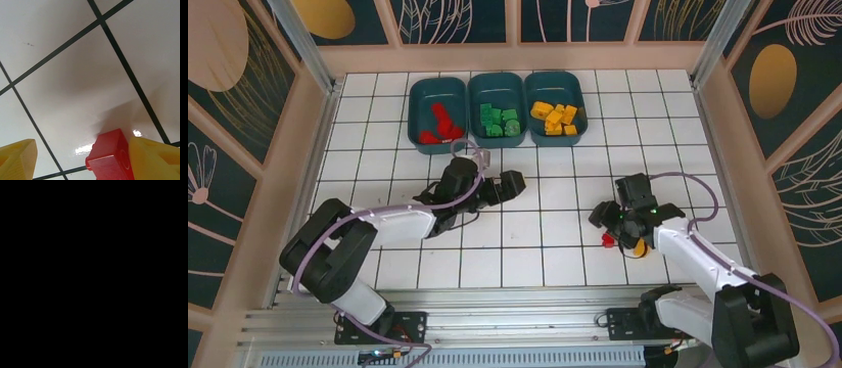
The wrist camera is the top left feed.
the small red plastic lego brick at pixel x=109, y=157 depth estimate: 4 inches.
